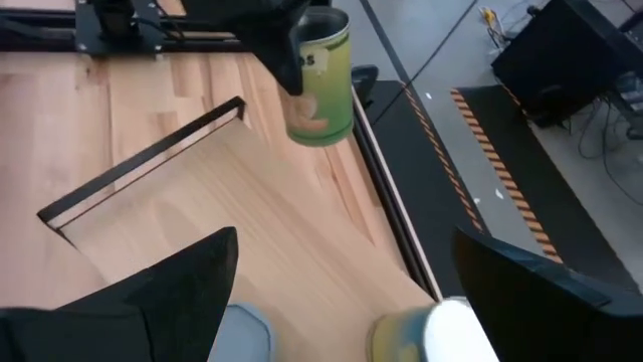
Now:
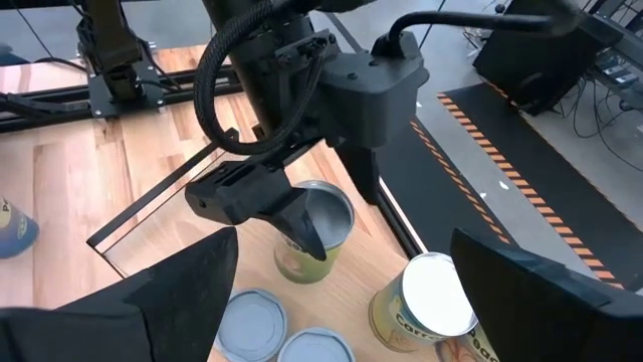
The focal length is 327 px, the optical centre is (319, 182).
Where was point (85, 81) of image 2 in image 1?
[73, 7]
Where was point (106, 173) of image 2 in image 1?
[84, 121]
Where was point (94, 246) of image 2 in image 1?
[48, 221]
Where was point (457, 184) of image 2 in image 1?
[454, 185]
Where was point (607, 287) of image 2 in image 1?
on the gripper
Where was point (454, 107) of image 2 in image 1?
[465, 105]
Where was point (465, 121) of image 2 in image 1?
[473, 121]
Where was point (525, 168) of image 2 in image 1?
[523, 180]
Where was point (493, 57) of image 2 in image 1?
[513, 59]
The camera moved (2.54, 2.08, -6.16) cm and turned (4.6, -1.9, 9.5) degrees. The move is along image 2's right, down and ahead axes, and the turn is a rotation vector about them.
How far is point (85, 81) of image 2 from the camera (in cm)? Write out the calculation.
In image 1: (73, 7)
Lens distortion: small
With the camera's turn undone = (73, 7) rotated by (-4.6, 1.9, -9.5) degrees = (76, 82)
Shift in x = 76 − 85 = -9 px, too small to triangulate
Estimated depth ≈ 65.7 cm
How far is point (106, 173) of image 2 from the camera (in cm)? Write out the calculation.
In image 1: (84, 121)
Lens distortion: small
With the camera's turn undone = (84, 121) rotated by (-4.6, 1.9, -9.5) degrees = (97, 186)
Shift in y = 186 − 173 = 13 px
Pixels from centre = 186 − 182 = 4 px
Depth = (focal length × move down − pixels from centre × move ahead) ÷ shift = (327 × 2.08 − 4 × (-6.16)) ÷ 13 = (680.16 − (-24.64)) ÷ 13 = 704.8 ÷ 13 = 54.2 cm
